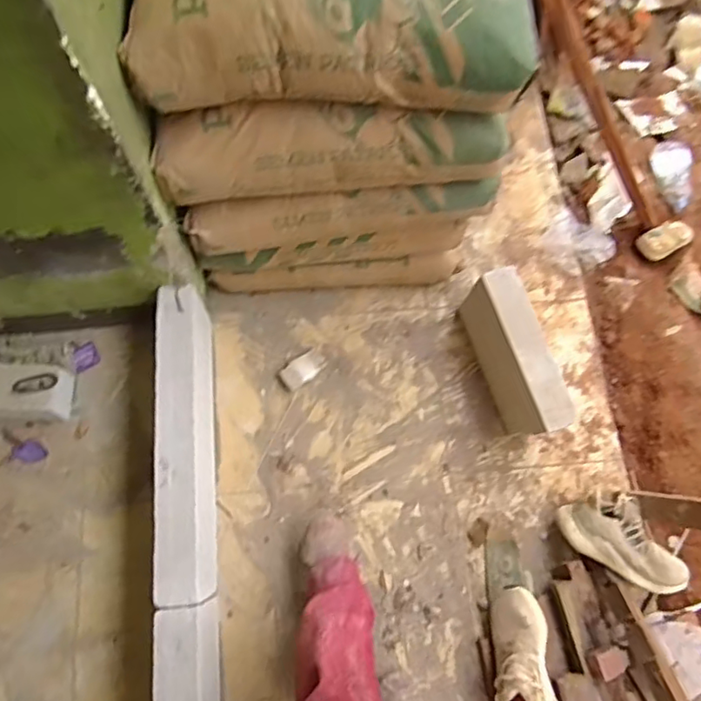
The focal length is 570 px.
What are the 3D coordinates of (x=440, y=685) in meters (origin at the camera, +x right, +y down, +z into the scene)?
(0.184, 0.684, 1.170)

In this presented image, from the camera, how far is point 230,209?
1.026 metres

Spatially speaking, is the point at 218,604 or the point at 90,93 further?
the point at 218,604

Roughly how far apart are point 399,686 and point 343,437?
0.507 m

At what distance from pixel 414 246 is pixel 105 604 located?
1001 millimetres

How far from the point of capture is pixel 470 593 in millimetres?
1221

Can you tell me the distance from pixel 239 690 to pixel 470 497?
619 mm

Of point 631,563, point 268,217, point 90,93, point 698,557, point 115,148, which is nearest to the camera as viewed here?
point 90,93

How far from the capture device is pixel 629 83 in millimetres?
1850

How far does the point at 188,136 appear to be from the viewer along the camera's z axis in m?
0.903

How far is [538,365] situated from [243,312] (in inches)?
27.06

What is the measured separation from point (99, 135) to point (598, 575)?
1.226m

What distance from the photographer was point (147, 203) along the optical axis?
0.911 meters

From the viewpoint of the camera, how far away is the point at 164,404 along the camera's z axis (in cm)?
111.3

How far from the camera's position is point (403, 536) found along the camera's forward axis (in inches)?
49.39

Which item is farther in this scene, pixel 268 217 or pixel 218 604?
pixel 218 604

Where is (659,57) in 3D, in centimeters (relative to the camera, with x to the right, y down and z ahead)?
(101.0, -95.6, 187.2)

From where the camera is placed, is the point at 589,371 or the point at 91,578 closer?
the point at 91,578

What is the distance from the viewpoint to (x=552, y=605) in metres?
1.192

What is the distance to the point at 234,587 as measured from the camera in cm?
120.0

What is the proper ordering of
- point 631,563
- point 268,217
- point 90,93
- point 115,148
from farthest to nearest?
1. point 631,563
2. point 268,217
3. point 115,148
4. point 90,93

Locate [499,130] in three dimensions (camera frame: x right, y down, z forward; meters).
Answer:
(0.239, -0.353, 0.918)

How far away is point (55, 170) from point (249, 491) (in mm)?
757
